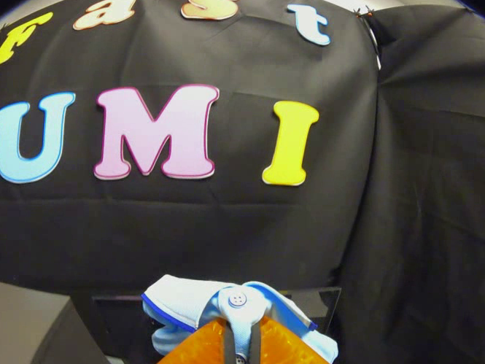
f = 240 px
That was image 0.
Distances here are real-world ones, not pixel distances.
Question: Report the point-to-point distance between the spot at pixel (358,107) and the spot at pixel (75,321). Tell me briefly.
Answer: About 110.6 centimeters.

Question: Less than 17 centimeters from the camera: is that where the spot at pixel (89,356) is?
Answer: No.

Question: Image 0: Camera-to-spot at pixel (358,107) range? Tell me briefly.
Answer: Estimated at 85.0 centimeters.

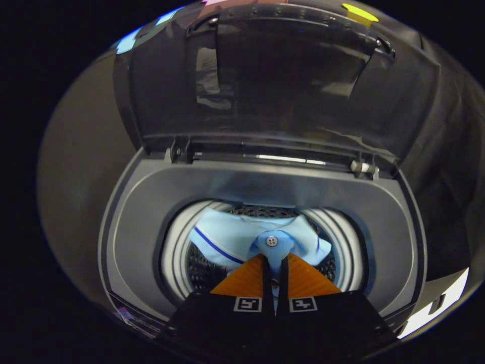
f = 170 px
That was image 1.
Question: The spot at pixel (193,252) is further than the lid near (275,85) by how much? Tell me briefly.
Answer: About 9.3 centimeters further away.

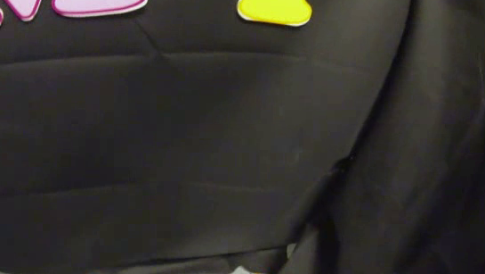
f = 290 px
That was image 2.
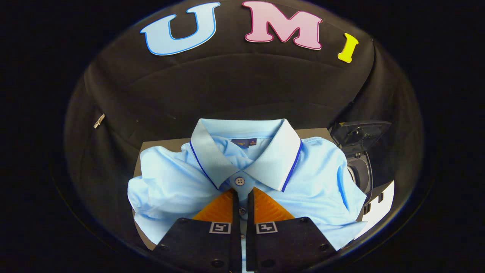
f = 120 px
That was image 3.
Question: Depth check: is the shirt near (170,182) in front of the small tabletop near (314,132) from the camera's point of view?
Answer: Yes.

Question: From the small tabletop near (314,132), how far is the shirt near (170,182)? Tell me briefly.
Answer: ~25.3 centimeters

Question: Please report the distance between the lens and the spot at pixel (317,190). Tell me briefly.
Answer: 12.9 centimeters from the camera.

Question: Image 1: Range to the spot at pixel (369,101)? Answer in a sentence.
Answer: It's about 11.3 centimeters away.

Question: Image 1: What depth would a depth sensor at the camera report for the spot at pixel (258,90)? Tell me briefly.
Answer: 13.8 centimeters, roughly.

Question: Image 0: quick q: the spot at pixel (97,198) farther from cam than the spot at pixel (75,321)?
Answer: Yes.

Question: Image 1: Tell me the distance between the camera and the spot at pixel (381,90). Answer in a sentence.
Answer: I'd estimate 9.6 centimeters.

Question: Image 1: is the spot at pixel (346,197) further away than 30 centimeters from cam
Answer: No.

